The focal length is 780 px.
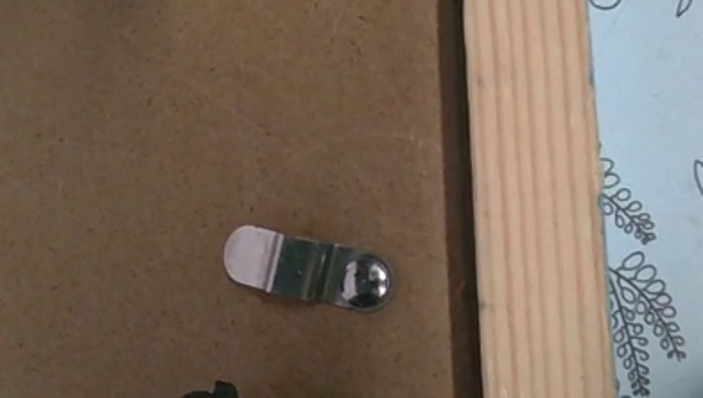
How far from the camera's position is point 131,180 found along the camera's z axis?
0.114 metres

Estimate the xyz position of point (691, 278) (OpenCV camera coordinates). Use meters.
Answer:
(0.045, 0.011, 0.098)

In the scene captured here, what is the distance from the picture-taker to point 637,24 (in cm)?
10.3

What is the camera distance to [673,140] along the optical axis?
10.0 cm

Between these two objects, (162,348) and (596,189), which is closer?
(596,189)

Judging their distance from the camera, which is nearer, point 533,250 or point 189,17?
point 533,250

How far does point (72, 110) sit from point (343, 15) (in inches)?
1.64

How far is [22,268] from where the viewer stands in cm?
11.7

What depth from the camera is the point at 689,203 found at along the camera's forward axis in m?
0.099

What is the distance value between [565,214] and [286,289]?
0.036 m

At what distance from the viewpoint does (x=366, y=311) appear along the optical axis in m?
0.100

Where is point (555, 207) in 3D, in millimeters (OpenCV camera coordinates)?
(24, 1, 90)

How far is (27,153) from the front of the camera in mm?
119

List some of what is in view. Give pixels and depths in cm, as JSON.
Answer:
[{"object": "wood rail", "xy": [533, 174], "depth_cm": 9.0}, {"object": "metal clip", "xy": [309, 271], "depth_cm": 10.0}]

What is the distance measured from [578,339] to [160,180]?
6.0 cm

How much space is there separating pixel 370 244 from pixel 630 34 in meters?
0.046

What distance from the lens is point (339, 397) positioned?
102 mm

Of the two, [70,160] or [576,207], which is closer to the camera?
[576,207]
